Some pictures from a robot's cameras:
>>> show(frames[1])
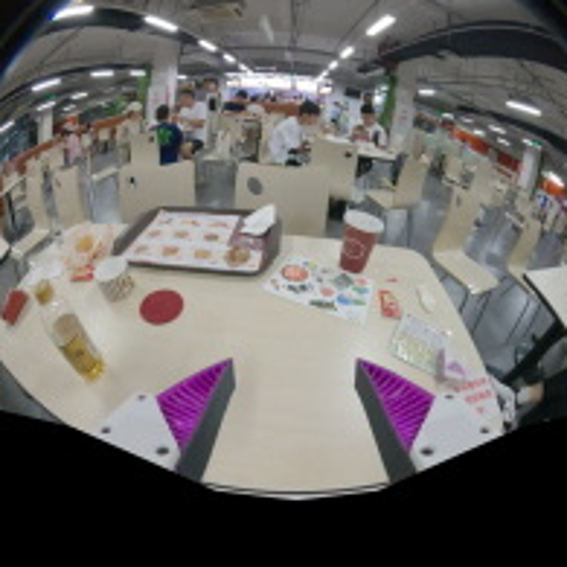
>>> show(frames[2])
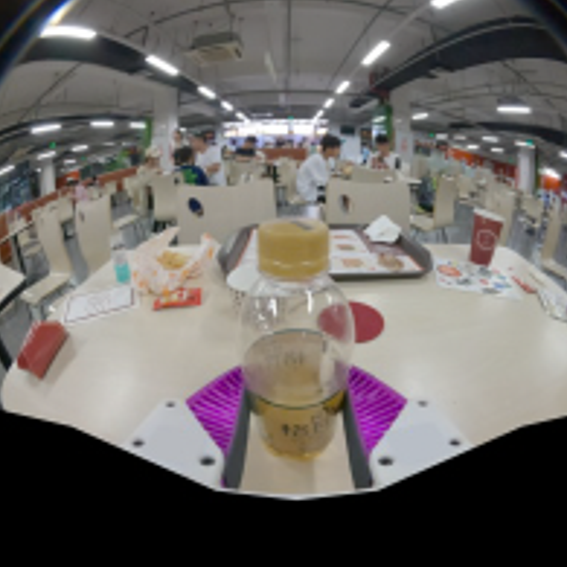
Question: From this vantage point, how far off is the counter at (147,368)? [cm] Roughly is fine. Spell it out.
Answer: Twenty-six centimetres

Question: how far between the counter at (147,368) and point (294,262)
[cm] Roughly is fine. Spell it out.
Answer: Twenty-six centimetres

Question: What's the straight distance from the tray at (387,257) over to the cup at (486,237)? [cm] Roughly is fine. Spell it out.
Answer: Twenty-six centimetres

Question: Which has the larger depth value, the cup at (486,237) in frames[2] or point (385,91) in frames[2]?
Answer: Point (385,91) in frames[2]

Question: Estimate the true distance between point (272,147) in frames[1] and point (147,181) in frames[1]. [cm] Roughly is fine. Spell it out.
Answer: One hundred seventy-three centimetres

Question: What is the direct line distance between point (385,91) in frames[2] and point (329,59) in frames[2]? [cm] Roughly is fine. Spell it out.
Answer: One hundred eighty-nine centimetres

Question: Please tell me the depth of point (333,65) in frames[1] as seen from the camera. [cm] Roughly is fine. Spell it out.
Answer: Four hundred ninety-seven centimetres

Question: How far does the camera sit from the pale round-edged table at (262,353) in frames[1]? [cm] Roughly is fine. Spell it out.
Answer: Thirty-nine centimetres

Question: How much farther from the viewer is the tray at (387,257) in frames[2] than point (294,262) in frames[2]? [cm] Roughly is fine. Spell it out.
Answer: Forty-one centimetres

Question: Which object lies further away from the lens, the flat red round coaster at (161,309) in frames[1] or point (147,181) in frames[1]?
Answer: Point (147,181) in frames[1]

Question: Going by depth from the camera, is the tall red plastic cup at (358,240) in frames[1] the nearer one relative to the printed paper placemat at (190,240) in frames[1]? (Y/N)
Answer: Y

